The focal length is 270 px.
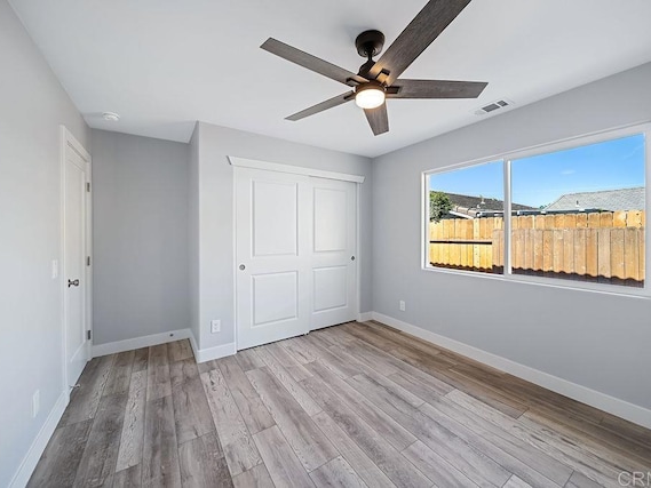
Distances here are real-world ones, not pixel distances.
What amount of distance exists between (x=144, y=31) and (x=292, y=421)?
264 centimetres

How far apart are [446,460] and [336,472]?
0.66m

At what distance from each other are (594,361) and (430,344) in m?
1.42

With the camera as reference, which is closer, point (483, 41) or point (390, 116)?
point (483, 41)

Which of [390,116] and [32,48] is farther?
[390,116]

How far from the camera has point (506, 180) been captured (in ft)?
8.78

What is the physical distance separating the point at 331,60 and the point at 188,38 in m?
0.87

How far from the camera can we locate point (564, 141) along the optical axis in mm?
2272

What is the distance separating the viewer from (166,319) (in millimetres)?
3265

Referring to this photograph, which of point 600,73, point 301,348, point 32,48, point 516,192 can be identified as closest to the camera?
point 32,48

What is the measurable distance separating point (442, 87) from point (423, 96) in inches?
4.9

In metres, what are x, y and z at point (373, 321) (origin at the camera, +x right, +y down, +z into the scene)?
(0.72, 1.17, 4.04)

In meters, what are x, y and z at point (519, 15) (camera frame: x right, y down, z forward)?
(1.02, -1.21, 1.43)

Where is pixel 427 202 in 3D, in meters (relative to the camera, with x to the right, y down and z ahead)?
(1.30, -0.53, 3.47)

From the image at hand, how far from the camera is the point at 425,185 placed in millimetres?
3457

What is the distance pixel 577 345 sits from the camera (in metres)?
2.18

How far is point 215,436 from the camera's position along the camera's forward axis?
1.77 metres

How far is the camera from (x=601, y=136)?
2112mm

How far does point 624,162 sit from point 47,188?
410 centimetres

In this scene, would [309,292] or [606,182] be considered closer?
[606,182]

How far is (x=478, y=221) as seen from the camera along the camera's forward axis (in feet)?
9.84

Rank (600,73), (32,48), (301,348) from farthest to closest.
1. (301,348)
2. (600,73)
3. (32,48)

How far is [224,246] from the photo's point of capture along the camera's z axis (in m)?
2.89
